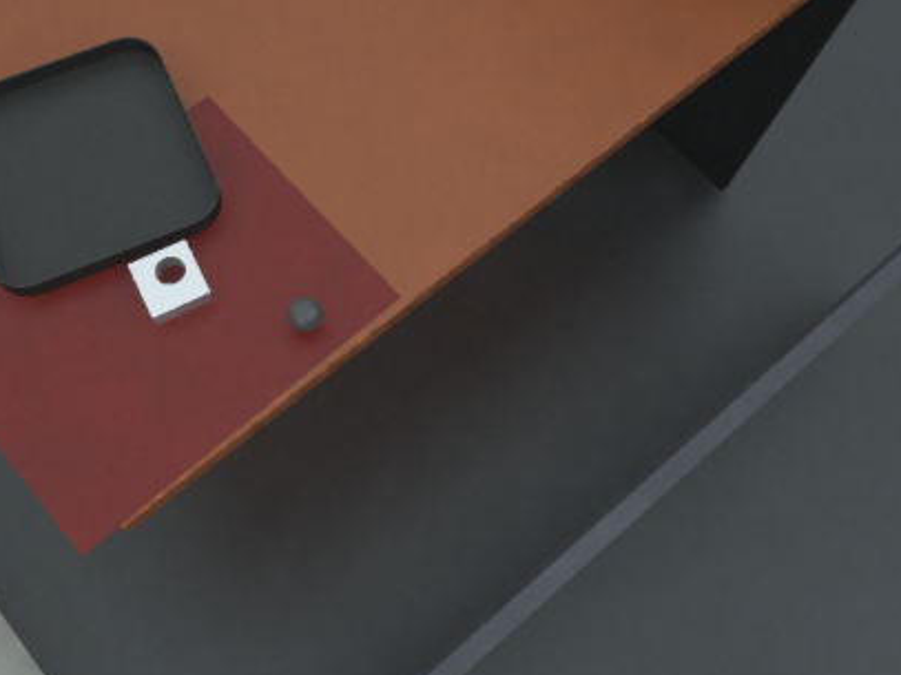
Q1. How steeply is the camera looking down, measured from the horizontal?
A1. 68°.

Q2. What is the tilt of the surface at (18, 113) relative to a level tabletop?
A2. 0°.

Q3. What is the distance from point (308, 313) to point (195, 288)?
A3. 13.4cm.

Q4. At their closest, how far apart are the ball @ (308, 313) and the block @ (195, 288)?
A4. 9.1cm.

